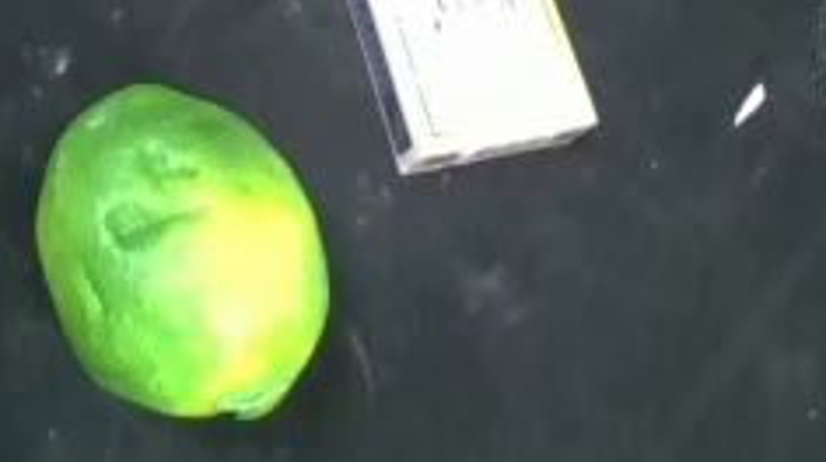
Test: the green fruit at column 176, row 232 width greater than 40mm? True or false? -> True
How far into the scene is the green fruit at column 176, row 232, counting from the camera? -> Roughly 24.7cm from the viewpoint.
